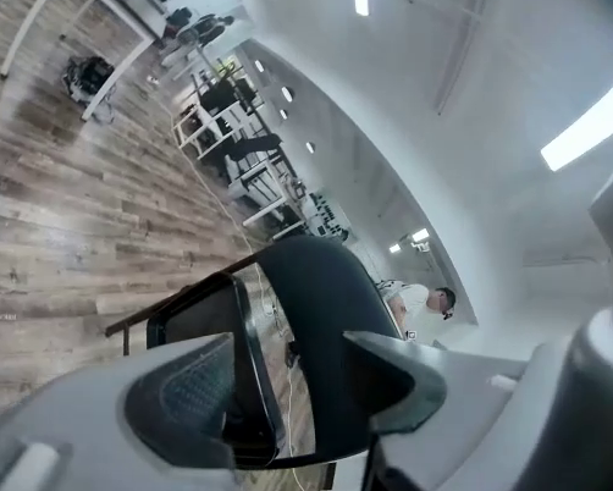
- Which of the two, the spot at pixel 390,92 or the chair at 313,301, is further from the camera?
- The spot at pixel 390,92.
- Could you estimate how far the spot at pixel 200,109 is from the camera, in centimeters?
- ~177.0 cm.
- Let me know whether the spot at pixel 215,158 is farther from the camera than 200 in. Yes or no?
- No.
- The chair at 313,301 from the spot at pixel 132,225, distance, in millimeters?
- ~1205 mm.
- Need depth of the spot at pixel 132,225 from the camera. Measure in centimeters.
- ~83.8 cm.
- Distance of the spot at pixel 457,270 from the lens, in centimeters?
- ~200.7 cm.
